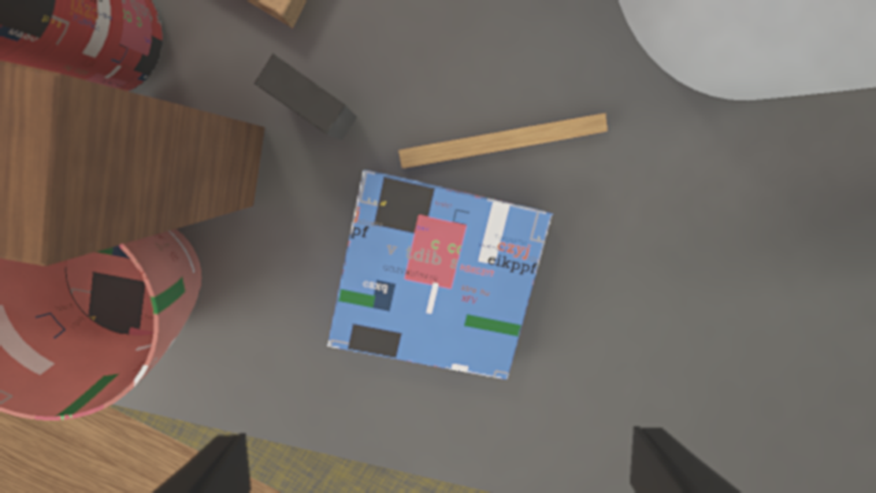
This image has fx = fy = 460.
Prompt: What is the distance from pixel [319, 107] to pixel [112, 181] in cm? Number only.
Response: 9.7

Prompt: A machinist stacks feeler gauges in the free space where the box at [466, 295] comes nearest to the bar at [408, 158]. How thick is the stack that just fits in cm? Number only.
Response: 0.6

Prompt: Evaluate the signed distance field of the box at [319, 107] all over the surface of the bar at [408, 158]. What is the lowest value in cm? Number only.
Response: 3.0

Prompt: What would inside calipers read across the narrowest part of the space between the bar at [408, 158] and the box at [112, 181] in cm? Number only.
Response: 7.6

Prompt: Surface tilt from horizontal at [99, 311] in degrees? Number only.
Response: 0

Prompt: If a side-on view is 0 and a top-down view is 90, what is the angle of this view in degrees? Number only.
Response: 79

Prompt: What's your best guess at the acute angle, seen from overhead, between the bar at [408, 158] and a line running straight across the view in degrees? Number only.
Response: 10

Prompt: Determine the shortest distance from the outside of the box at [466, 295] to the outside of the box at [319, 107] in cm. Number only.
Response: 2.1

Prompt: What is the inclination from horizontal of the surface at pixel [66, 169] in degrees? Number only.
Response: 90

